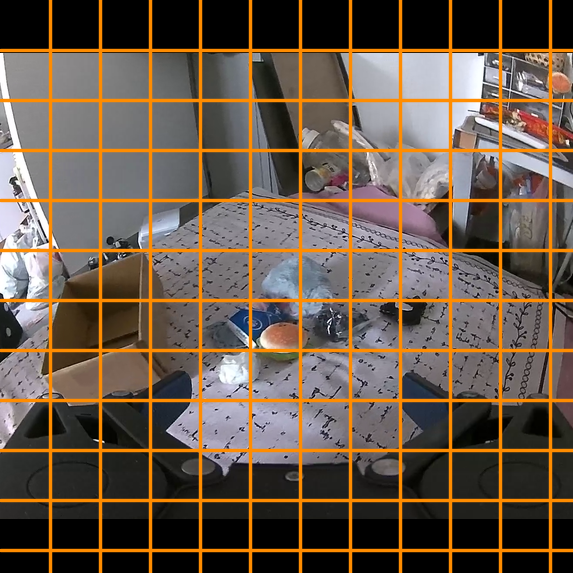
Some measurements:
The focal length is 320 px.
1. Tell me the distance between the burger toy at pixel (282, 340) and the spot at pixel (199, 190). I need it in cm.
about 160.7cm
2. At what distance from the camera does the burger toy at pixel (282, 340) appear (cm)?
about 39.8cm
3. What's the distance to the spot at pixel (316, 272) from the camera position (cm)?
about 44.6cm
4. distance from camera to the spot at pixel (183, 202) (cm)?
about 172.6cm
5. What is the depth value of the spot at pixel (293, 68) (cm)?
about 79.7cm
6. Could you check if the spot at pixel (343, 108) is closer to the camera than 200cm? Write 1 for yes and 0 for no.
1
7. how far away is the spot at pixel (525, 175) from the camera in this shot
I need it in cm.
about 66.1cm
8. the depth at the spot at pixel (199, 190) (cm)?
about 179.1cm
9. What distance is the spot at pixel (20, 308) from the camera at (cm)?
about 125.1cm
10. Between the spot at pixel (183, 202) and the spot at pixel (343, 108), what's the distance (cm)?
about 107.5cm
